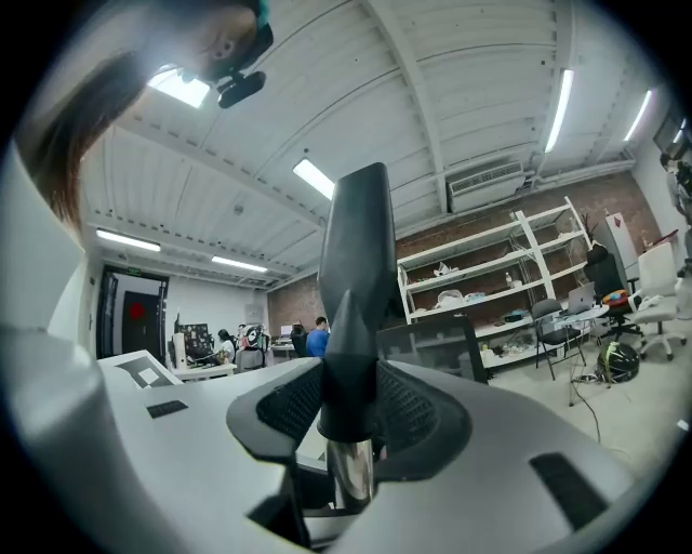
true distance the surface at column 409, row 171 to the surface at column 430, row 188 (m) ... 0.65
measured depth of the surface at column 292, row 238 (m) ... 3.37
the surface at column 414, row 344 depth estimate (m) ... 0.65
